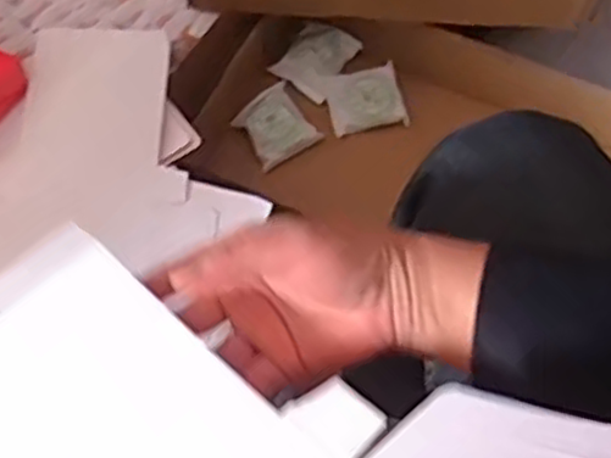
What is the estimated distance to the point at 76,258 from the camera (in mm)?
397

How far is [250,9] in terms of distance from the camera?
38.12 inches

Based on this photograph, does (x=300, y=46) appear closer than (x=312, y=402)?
No

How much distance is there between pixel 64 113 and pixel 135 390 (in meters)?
0.456

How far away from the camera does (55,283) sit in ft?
1.289

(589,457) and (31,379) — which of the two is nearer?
(589,457)

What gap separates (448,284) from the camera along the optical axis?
38.2 cm

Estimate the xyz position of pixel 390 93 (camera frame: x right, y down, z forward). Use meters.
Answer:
(0.105, -0.168, 1.044)

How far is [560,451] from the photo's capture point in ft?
0.889

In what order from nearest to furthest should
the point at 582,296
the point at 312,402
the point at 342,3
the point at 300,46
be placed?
the point at 312,402, the point at 582,296, the point at 342,3, the point at 300,46

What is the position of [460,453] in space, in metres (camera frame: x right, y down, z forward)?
(0.055, 0.080, 0.299)

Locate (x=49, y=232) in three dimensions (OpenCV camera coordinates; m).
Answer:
(-0.221, 0.003, 0.710)

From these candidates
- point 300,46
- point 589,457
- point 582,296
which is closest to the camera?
point 589,457

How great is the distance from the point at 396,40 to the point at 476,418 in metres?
0.851

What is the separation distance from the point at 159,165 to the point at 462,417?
493mm

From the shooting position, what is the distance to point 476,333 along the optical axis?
1.239ft

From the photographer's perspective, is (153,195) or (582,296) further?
(153,195)

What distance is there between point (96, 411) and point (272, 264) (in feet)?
0.328

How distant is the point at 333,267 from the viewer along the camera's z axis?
0.372m

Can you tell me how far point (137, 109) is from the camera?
2.522 feet

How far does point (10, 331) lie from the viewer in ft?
1.251

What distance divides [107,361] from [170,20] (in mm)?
715

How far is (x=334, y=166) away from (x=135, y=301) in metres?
0.634
